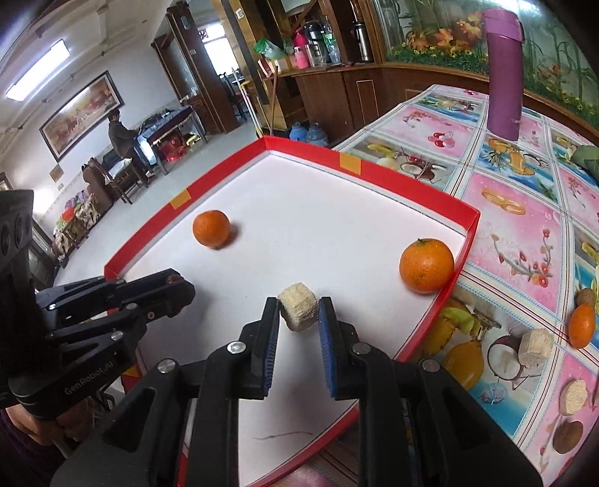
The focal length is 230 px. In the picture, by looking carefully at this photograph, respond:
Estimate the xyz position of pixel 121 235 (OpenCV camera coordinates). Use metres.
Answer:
(-2.068, -0.140, 2.141)

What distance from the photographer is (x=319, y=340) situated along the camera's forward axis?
13.2 centimetres

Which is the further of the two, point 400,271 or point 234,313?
point 234,313

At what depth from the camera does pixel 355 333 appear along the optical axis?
0.092 metres

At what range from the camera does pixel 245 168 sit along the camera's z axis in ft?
0.917

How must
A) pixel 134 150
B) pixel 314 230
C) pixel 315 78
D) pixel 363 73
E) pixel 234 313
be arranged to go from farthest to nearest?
pixel 134 150 > pixel 315 78 > pixel 363 73 > pixel 314 230 > pixel 234 313

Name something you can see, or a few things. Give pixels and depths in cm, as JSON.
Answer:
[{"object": "round orange tangerine", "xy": [426, 265], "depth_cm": 11.5}]

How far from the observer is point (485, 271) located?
0.422 ft

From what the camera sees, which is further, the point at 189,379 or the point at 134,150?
the point at 134,150

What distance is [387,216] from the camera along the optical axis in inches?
7.05

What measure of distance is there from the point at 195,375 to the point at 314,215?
15.9cm

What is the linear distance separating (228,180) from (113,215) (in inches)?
145.95

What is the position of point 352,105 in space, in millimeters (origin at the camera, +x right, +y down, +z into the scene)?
(351, -891, 1218)

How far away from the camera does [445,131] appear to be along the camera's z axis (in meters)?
0.262

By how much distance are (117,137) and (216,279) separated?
3467 mm

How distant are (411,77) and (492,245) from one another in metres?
1.280

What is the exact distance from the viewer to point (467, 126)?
0.262 metres

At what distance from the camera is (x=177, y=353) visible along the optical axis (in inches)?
5.70
